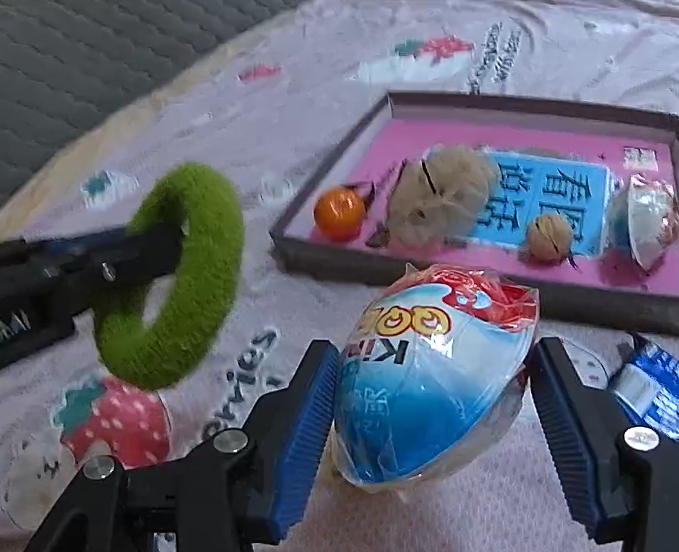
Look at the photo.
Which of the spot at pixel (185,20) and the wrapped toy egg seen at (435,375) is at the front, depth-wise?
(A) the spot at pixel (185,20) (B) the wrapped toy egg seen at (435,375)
(B) the wrapped toy egg seen at (435,375)

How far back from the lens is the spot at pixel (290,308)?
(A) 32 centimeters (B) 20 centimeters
(A) 32 centimeters

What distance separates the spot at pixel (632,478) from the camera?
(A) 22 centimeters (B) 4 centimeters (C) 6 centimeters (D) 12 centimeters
(C) 6 centimeters

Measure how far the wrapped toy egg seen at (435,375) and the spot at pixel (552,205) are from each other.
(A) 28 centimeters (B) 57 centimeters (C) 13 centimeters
(A) 28 centimeters

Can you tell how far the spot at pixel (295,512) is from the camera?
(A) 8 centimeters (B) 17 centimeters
(A) 8 centimeters

